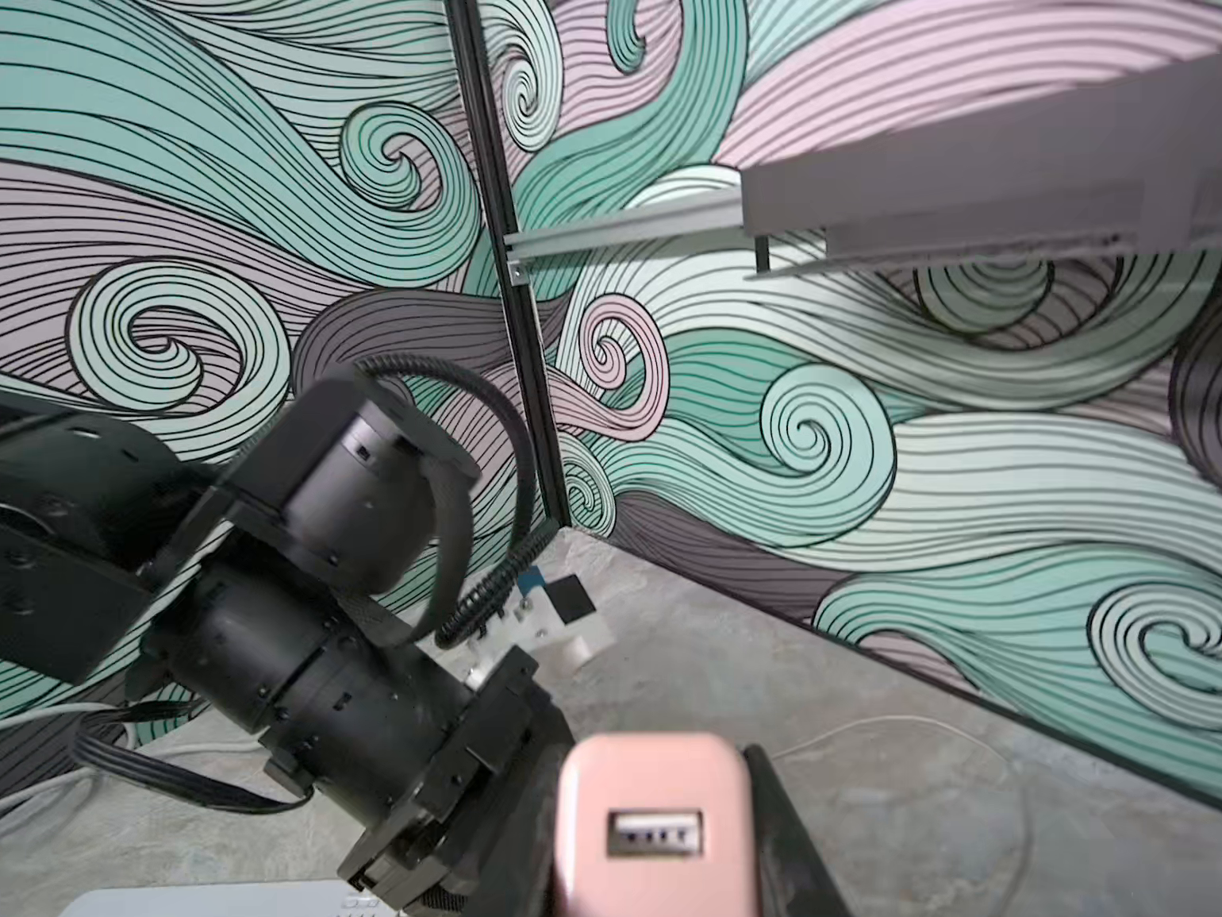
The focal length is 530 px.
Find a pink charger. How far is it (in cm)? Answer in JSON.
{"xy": [656, 878], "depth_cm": 7.1}
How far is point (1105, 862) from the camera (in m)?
0.313
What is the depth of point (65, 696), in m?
0.511
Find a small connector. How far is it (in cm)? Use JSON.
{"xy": [640, 831], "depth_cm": 7.5}
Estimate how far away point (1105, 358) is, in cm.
35.2
